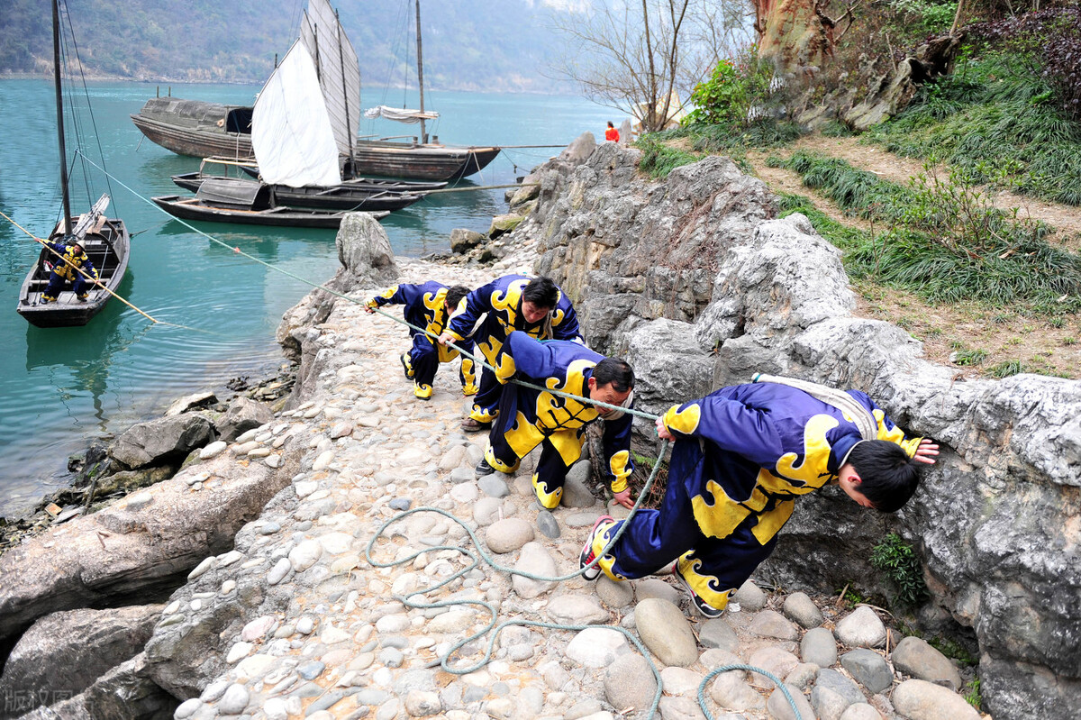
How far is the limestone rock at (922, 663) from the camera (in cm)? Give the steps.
Edge pixels: (894, 648), (961, 682)
True size ≈ 32.0 cm
Size in pixels = sqrt((961 - 894)^2 + (682 - 648)^2) = 75 px
Focal length ≈ 660 px
Distance = focal length * true size / size in pixels = 660 * 32.0 / 75 = 281.6 cm
